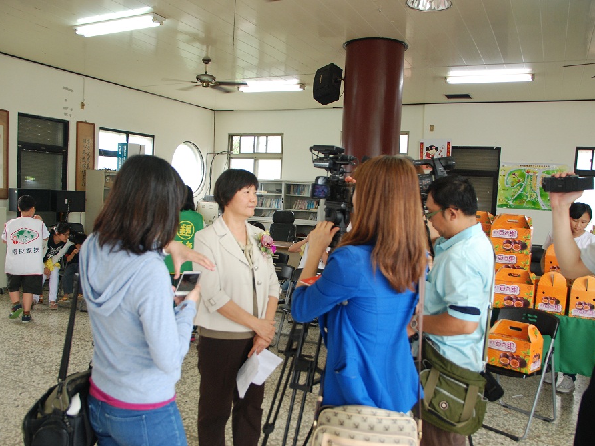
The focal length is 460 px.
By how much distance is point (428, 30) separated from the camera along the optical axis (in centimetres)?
565

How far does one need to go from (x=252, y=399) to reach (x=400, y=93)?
4.82 m

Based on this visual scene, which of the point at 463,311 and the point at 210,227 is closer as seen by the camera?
the point at 463,311

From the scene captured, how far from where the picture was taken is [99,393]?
132cm

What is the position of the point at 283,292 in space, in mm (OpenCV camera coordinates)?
(-178, 905, 5960)

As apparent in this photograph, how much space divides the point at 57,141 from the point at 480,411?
27.6 feet

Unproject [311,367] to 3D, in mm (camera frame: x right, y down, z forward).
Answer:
(55, 556, 1764)

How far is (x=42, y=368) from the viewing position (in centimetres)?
374

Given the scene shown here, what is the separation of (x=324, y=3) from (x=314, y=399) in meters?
4.04

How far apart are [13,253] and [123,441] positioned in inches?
186

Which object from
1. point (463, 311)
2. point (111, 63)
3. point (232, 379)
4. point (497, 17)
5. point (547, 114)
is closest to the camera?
point (463, 311)

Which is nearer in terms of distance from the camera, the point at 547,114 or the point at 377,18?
the point at 377,18

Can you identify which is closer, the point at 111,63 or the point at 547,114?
the point at 111,63

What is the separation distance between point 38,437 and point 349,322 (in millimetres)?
920

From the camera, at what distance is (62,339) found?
179 inches

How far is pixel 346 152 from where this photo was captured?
5.97 m

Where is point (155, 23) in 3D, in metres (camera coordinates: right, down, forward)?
(-1.80, -2.53, 5.77)

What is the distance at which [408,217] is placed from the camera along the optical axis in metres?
1.35

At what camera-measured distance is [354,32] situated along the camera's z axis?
5.76 meters

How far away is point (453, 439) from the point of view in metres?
1.86

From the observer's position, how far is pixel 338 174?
1743 millimetres

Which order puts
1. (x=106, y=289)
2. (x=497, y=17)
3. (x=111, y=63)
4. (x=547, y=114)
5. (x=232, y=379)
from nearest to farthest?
(x=106, y=289)
(x=232, y=379)
(x=497, y=17)
(x=111, y=63)
(x=547, y=114)

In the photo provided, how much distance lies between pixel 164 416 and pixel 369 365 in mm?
610
